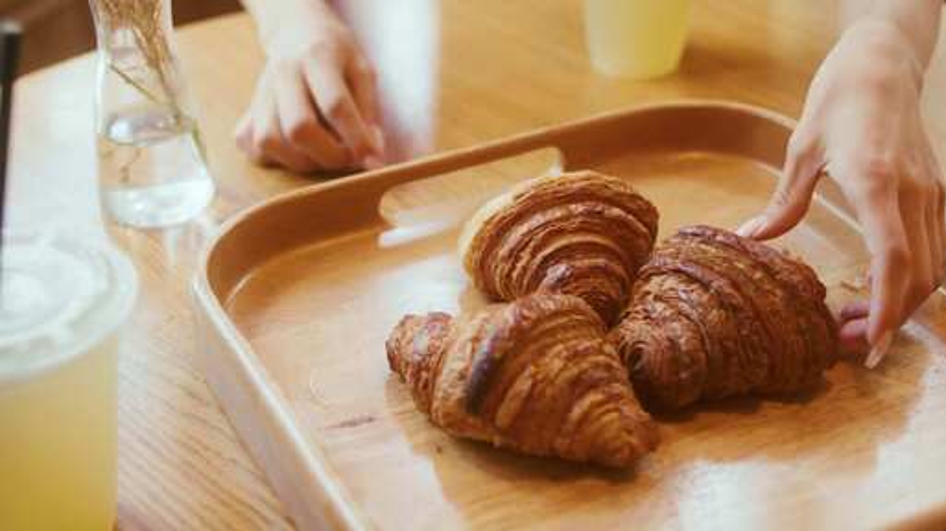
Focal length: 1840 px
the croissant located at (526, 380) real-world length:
13.0 centimeters
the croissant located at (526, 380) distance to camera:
85.4 centimeters
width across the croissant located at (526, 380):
7.4 centimeters
